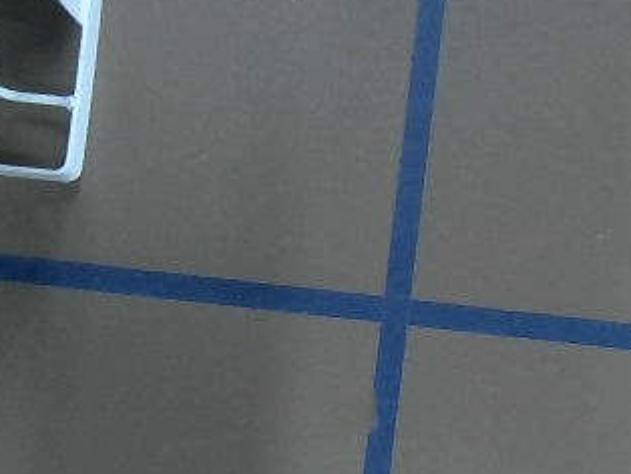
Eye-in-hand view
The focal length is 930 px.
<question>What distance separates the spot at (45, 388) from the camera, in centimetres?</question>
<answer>34.8</answer>
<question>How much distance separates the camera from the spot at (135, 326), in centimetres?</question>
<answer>34.9</answer>
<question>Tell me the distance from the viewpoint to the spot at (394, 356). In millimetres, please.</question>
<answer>341</answer>
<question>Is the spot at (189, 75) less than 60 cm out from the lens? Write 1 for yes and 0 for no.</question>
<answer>1</answer>
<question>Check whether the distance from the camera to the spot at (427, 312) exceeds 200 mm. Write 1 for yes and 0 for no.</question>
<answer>1</answer>
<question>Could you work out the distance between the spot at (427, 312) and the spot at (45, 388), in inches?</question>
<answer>5.6</answer>
